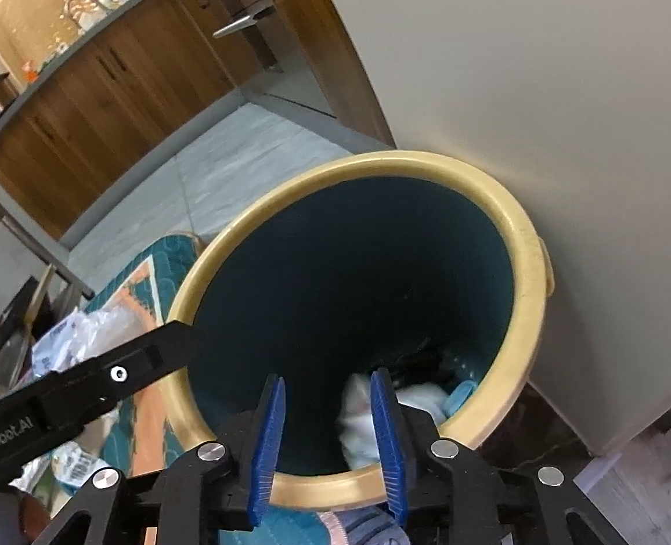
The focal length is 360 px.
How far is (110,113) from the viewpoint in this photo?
128.7 centimetres

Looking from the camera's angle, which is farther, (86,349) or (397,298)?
(397,298)

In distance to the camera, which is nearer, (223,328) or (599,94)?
(599,94)

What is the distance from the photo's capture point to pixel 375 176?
28.1 cm

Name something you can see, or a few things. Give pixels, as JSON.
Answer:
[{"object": "light-blue scrap", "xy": [457, 397]}]

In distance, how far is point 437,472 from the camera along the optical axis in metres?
0.069

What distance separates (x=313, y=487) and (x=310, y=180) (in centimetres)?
23.8

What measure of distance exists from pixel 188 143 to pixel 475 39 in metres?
1.687

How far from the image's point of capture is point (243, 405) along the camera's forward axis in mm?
263

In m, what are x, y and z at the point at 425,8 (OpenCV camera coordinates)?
(0.049, -0.145, 0.152)

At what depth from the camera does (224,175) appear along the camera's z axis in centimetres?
108.4

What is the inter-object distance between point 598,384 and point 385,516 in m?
0.198

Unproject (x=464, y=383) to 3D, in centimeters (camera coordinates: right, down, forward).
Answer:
(14.3, 12.1, 36.2)

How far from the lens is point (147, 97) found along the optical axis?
4.388 feet

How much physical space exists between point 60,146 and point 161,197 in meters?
0.681

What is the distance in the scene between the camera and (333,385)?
1.311 ft

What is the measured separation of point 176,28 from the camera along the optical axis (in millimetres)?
1215
